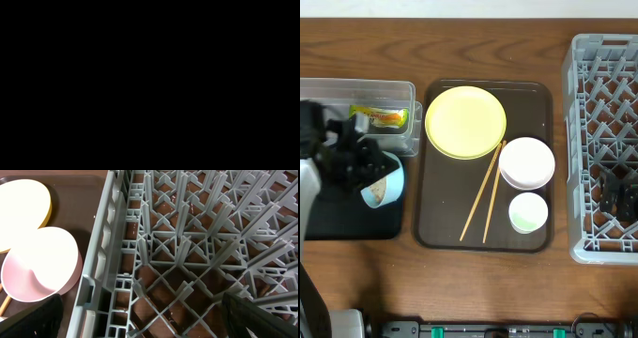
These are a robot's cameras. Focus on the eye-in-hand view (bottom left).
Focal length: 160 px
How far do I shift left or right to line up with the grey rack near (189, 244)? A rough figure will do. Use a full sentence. The off-center distance of the grey rack near (189, 244) from the gripper centerline is 59 mm right.
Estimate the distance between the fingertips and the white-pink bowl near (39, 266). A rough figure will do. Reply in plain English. Straight-line range from the fingertips to the white-pink bowl near (39, 266): 255 mm.
